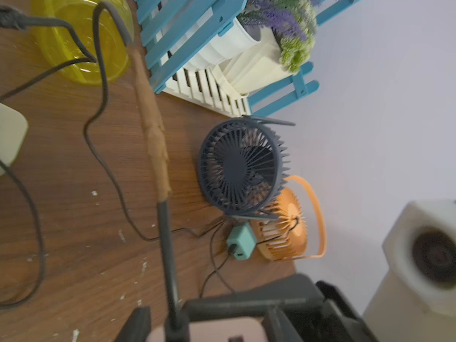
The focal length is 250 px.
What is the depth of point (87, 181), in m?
0.271
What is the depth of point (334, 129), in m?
0.600
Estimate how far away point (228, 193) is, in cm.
38.4
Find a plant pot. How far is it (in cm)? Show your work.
Position in the image: (255, 68)
Edges: (224, 76), (280, 49)
Size in the image = √((280 − 224)² + (76 − 49)²) = 62 px
Actual size ≈ 11.7 cm
Distance = focal length × actual size / size in the image = 250 × 11.7 / 62 = 47.2 cm
